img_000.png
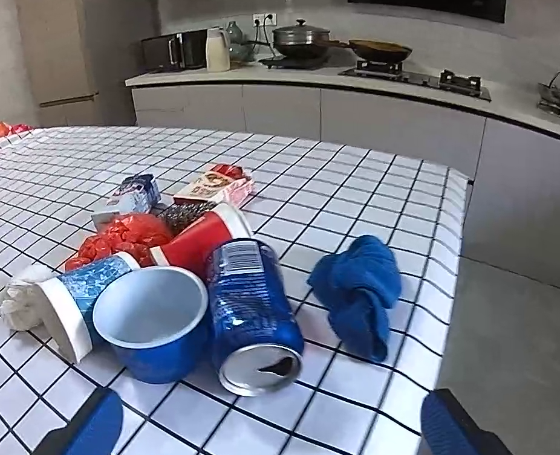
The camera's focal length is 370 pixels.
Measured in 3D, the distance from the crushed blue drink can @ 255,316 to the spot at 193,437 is 0.3 ft.
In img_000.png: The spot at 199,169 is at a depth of 1.9 ft.
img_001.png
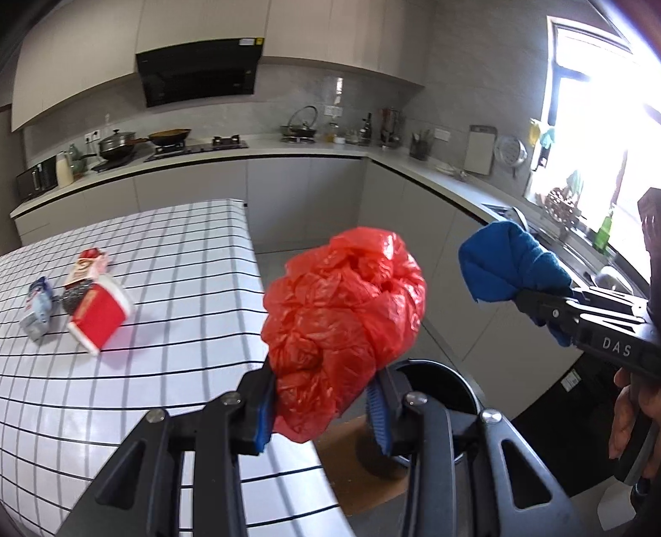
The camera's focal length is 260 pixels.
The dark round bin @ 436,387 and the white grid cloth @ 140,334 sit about 1.9 ft from each other.
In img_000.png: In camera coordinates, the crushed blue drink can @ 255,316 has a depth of 0.7 ft.
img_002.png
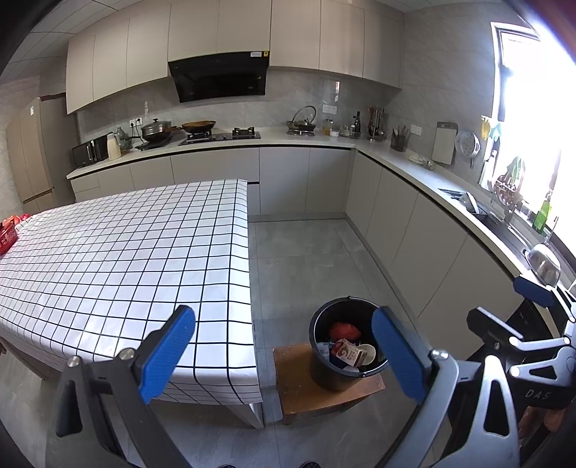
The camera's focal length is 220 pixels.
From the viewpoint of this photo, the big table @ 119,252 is 1.4 ft away.
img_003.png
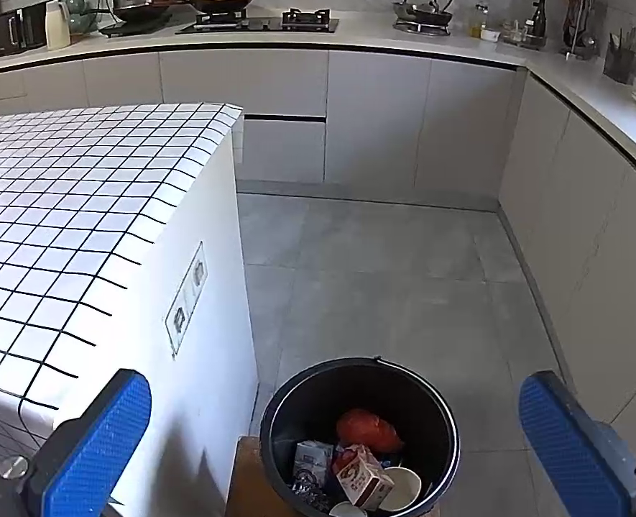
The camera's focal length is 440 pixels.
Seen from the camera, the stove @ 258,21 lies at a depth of 6.1 ft.
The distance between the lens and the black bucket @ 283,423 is 1.8 ft.
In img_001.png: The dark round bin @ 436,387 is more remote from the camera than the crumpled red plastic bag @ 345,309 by 1.3 ft.
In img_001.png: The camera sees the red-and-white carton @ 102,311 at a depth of 0.6 ft.
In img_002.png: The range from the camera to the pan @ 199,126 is 5.5 ft.
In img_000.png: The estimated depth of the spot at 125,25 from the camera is 7.1 ft.
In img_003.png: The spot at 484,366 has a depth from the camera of 4.5 ft.
